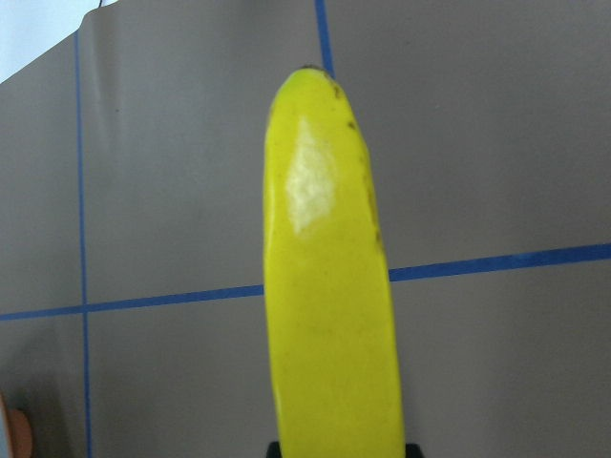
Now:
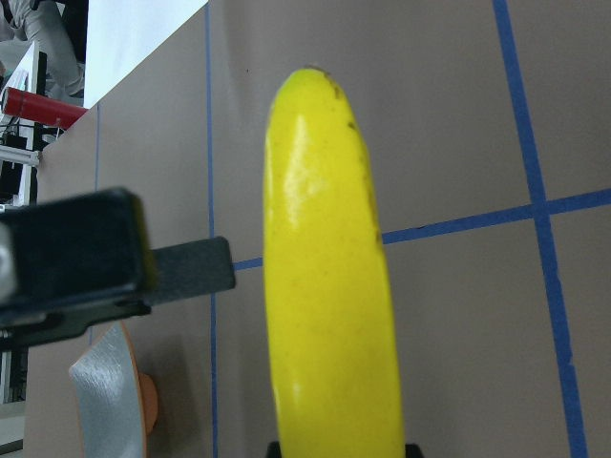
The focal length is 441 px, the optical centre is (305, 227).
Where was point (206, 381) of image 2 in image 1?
[80, 418]
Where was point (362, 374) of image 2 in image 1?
moved
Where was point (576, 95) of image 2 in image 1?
[383, 185]
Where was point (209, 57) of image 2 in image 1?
[80, 90]
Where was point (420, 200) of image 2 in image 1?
hidden
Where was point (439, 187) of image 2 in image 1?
hidden
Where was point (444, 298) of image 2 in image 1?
hidden
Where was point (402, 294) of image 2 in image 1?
[253, 342]
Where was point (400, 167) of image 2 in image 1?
[252, 227]
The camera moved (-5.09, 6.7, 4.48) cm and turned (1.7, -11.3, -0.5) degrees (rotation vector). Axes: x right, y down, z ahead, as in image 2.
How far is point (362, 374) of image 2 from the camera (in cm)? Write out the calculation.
Match in image 1: it moved, so can't triangulate
Depth by eye ≈ 10.0 cm
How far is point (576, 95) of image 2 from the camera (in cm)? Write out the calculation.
Match in image 1: (383, 185)
Lens distortion: small
With the camera's turn undone = (383, 185) rotated by (-1.7, 11.3, 0.5) degrees = (477, 197)
Disparity in y = 197 - 95 = 102 px
Pixels from centre = 197 - 227 = -30 px
Depth = (focal length · move down - pixels from centre · move ahead) / disparity = (441 · 6.7 - (-30) · 4.48) / 102 = (2954.7 - (-134.4)) / 102 = 3089.1 / 102 = 30.3 cm
